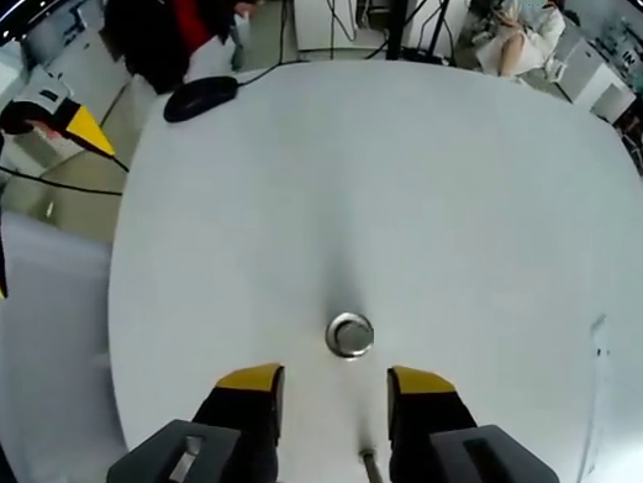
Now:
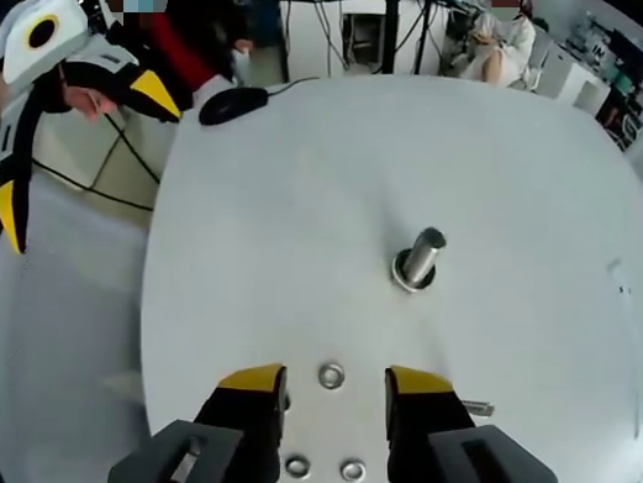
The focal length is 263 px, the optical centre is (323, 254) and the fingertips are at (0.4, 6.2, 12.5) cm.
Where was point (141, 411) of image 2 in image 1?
[115, 414]
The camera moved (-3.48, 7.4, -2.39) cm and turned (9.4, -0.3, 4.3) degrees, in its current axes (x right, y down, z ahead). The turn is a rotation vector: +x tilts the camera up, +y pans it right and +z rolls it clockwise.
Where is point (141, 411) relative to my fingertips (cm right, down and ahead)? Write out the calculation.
In image 1: (115, 414)
Lens distortion: too large to triangulate
Depth ≈ 16.4 cm
Right of the camera ≈ -16.8 cm
Down from the camera ≈ 14.4 cm
From the fingertips = (right, down, depth) - fingertips = (-16.8, 14.4, 16.4) - (0.4, 6.2, 12.5) = (-17.2, 8.2, 3.9) cm
Would the fingertips close on that exact spot? no
